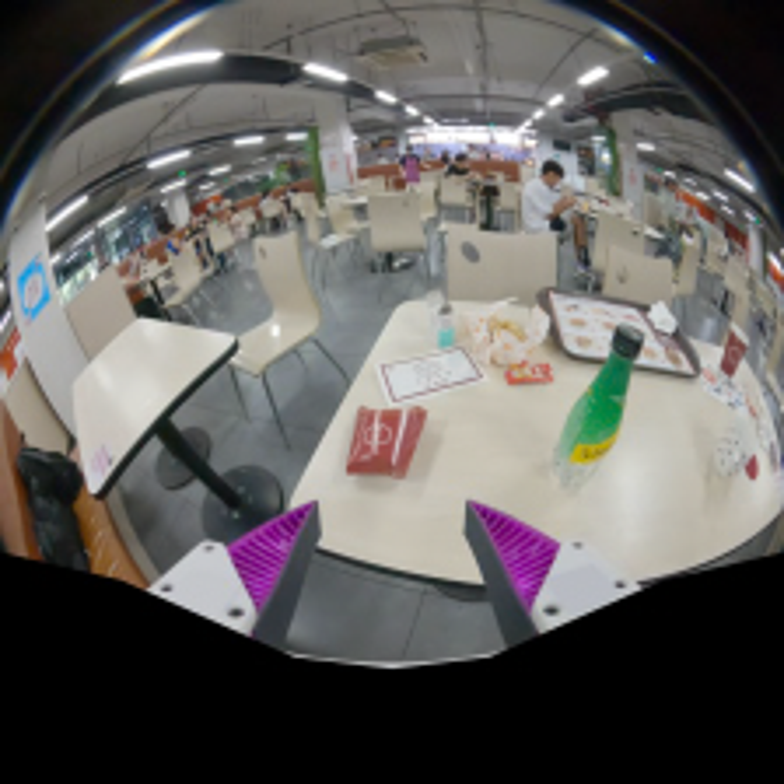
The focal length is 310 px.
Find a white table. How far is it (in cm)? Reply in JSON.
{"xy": [456, 491], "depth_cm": 35.2}
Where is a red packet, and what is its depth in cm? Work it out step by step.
Pixel: (386, 439)
Edge pixels: (353, 438), (419, 443)
Size in pixels = √((419 - 353)² + (443 - 438)²) = 66 px
True size ≈ 8.5 cm
Distance from the camera = focal length × true size / size in pixels = 310 × 8.5 / 66 = 39.9 cm
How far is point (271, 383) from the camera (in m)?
1.842
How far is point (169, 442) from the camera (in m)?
0.799
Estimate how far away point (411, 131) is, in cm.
511.2
